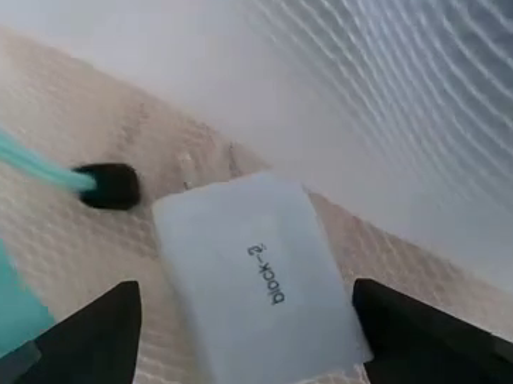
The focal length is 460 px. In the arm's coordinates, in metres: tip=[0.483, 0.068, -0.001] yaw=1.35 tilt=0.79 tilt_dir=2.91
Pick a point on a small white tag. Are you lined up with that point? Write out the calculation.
Small white tag: at (263, 285)
Spot straight below the gripper: (251, 301)
Offset right in the image ≈ 0.002 m
Offset up in the image ≈ 0.000 m
Image right, in the arm's axes = (cos(yaw), sin(yaw)) = (cos(1.35), sin(1.35)) = (0.219, 0.976)
Image up, in the arm's axes = (-sin(yaw), cos(yaw)) = (-0.976, 0.219)
Move = offset right · image right + offset up · image up = 0.002 · (0.219, 0.976) + 0.000 · (-0.976, 0.219) = (0.000, 0.002) m
Target = tip + move = (0.483, 0.068) + (0.000, 0.002) = (0.483, 0.070) m
Length of the move = √(0.000² + 0.002²) = 0.002 m
Lined up (within 0.02 m)? 0.002 < 0.02, so yes
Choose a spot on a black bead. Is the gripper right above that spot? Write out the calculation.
Black bead: at (109, 184)
Spot straight below the gripper: (251, 301)
Offset right in the image ≈ -0.037 m
Offset up in the image ≈ 0.031 m
Image right, in the arm's axes = (cos(yaw), sin(yaw)) = (cos(1.35), sin(1.35)) = (0.219, 0.976)
Image up, in the arm's axes = (-sin(yaw), cos(yaw)) = (-0.976, 0.219)
Move = offset right · image right + offset up · image up = -0.037 · (0.219, 0.976) + 0.031 · (-0.976, 0.219) = (-0.038, -0.029) m
Target = tip + move = (0.483, 0.068) + (-0.038, -0.029) = (0.445, 0.039) m
Length of the move = √((-0.038)² + (-0.029)²) = 0.048 m
Lined up (within 0.02 m)? 0.048 ≥ 0.02, so no
